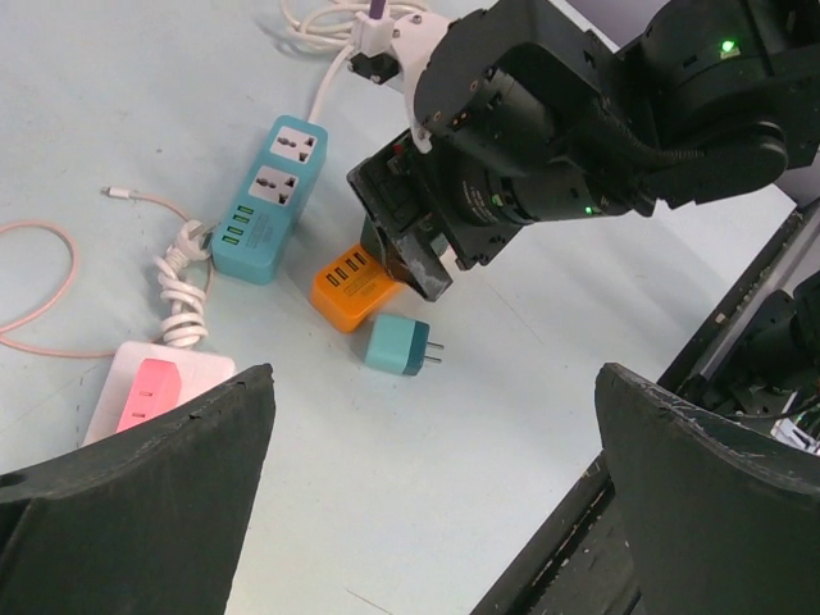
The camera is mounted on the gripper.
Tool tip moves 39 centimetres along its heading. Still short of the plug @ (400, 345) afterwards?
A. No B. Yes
A. No
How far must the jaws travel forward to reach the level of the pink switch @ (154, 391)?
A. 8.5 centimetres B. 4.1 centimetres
A. 8.5 centimetres
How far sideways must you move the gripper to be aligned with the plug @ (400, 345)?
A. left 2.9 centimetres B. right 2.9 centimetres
A. left 2.9 centimetres
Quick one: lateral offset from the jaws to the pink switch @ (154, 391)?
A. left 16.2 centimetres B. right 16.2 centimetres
A. left 16.2 centimetres
